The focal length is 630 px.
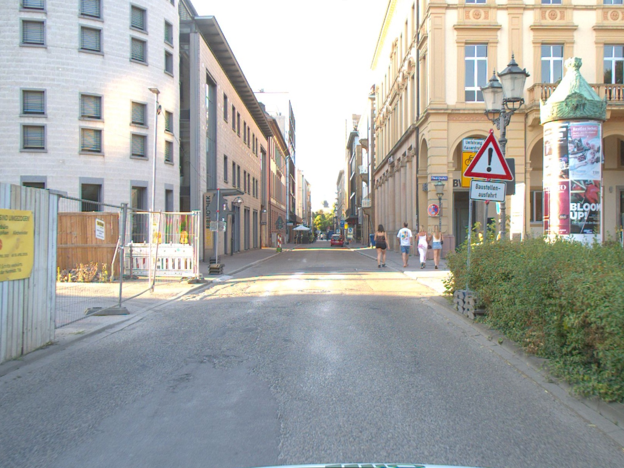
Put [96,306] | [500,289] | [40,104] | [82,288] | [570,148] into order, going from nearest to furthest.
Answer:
[500,289] < [96,306] < [570,148] < [82,288] < [40,104]

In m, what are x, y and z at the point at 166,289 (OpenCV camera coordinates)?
(-3.81, 1.40, 16.73)

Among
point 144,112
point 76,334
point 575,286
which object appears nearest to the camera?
point 575,286

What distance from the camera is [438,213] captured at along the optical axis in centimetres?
3115

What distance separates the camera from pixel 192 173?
31.3 meters

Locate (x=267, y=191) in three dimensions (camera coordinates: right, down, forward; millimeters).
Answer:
(-4844, -4403, 69231)

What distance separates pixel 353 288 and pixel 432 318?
529cm

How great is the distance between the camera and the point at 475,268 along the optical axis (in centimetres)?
968

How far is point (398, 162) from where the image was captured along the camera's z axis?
147ft

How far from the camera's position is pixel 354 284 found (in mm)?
17464

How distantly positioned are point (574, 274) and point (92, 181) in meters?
21.0

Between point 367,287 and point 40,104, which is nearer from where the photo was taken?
point 367,287

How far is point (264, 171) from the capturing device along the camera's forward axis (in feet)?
220

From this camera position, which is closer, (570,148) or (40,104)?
(570,148)

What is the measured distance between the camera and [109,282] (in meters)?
18.6

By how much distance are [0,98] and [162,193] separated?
6701mm

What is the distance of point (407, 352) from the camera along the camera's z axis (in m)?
7.93

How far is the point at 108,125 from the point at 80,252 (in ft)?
21.2

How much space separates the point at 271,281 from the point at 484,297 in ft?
31.4

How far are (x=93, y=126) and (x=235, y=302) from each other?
44.1 feet

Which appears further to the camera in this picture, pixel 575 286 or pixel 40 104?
pixel 40 104

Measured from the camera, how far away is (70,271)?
19042 millimetres

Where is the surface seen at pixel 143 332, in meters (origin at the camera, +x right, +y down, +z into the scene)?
(-2.70, 1.50, 10.27)
